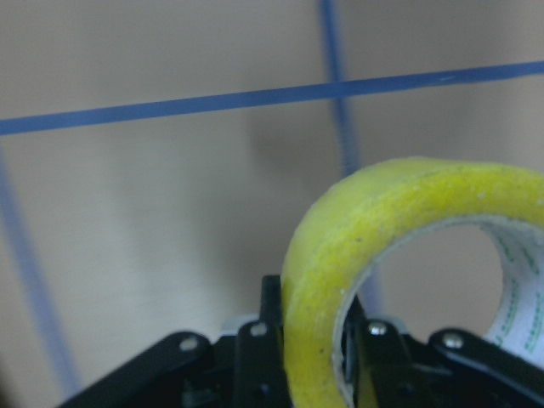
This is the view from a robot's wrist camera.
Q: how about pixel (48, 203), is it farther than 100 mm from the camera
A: Yes.
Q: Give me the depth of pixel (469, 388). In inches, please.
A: Roughly 3.8 in from the viewpoint.
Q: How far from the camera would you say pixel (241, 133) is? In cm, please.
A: That's 28.0 cm.
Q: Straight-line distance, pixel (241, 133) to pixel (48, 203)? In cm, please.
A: Looks like 14.7 cm.
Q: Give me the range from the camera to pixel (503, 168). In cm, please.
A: Looks like 11.5 cm.
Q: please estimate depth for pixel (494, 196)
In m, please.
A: Close to 0.114 m.
